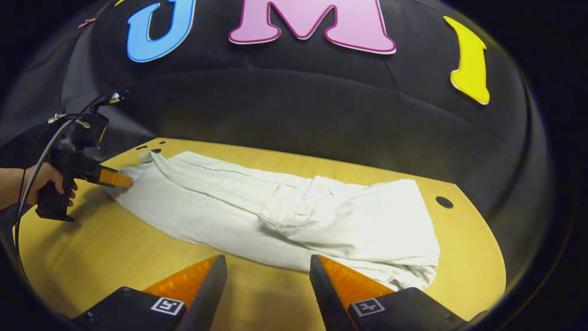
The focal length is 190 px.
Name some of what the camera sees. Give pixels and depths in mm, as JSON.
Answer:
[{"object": "pale cloth trousers", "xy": [269, 214], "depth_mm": 226}, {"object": "light wooden table", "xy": [128, 255], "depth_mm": 166}]

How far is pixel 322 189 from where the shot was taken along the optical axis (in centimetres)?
34.3

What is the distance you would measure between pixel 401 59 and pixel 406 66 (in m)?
0.021

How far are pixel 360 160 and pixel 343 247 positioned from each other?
349mm

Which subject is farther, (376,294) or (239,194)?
(239,194)

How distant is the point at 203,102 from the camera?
470mm

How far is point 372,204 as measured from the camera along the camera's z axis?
0.253m

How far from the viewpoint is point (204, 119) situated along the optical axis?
0.513 m

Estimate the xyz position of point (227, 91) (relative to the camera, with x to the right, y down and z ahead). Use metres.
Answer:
(-0.168, -0.224, 0.438)

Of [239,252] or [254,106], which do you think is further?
[254,106]

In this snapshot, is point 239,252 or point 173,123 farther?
point 173,123

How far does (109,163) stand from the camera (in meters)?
0.422

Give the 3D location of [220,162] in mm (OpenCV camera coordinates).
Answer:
(-184, -9, 449)

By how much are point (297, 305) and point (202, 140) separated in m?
0.590

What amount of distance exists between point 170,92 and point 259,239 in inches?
21.75

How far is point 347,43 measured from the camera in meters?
0.311

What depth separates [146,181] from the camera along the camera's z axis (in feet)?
1.112

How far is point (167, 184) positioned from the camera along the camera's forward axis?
1.119 ft
